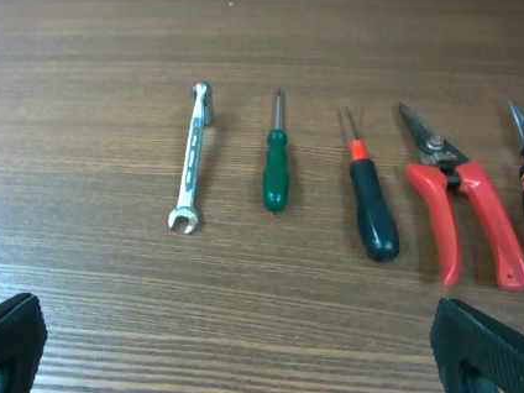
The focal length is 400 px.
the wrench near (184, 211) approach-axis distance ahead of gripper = 16.0 centimetres
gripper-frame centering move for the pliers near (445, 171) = Right: 14.7 centimetres, down: 4.8 centimetres
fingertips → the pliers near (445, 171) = 24.3 centimetres
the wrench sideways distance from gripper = Left: 3.6 centimetres
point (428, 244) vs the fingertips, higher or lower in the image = Higher
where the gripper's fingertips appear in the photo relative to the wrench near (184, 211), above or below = Below
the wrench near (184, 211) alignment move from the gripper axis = Left: 3.6 centimetres, down: 6.6 centimetres
